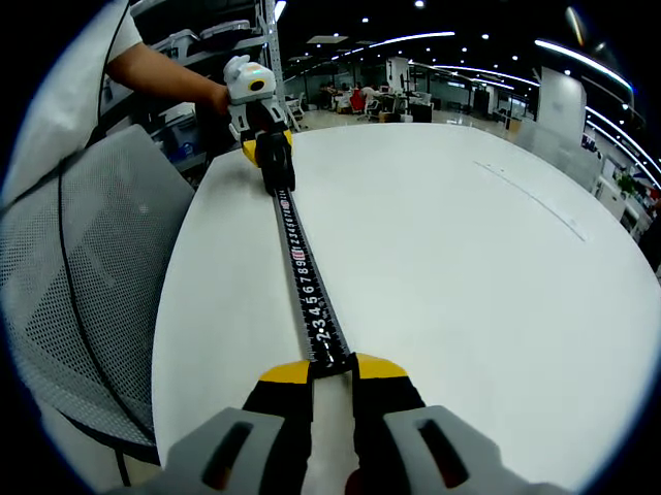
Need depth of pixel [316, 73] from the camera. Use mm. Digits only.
4432
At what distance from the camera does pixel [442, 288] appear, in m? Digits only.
0.16
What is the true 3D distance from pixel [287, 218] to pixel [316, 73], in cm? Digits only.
648
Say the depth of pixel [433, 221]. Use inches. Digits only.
9
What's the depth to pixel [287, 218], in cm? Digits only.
23
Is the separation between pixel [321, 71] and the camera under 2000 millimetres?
no
